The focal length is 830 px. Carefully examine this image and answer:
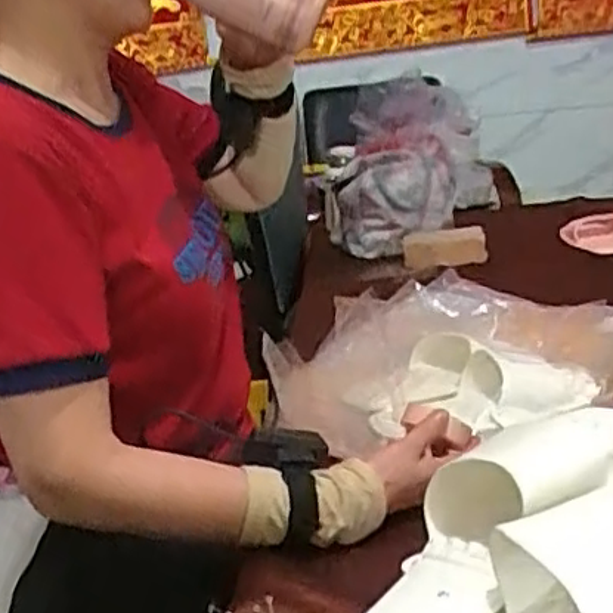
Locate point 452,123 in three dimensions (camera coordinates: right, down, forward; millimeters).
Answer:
(406, -510, 2329)

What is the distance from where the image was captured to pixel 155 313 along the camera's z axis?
0.69 meters

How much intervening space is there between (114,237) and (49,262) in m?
0.09

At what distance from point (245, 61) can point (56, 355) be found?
1.190ft

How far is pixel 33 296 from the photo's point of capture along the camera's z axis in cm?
58.7

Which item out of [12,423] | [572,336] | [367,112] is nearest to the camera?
[12,423]

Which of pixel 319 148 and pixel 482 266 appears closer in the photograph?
pixel 482 266

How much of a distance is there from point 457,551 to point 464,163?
2.03 m

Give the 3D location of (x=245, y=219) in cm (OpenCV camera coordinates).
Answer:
(-14.2, -20.4, 194.6)

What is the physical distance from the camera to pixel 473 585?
0.54 metres

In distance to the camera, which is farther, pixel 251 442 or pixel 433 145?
pixel 433 145

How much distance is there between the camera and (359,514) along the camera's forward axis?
67.4 centimetres

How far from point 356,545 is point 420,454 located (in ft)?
0.35

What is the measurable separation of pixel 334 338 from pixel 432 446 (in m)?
0.39

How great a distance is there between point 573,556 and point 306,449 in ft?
0.95

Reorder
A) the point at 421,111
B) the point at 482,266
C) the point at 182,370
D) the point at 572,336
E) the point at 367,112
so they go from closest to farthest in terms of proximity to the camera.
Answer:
the point at 182,370, the point at 572,336, the point at 482,266, the point at 421,111, the point at 367,112

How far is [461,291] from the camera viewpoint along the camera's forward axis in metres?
1.20

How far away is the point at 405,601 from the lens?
0.56 meters

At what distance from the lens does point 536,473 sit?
1.799 feet

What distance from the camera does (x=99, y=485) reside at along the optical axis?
2.041ft

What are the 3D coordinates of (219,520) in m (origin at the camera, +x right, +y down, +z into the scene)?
(-0.067, 0.163, 0.632)

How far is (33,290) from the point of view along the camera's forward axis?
0.58 meters
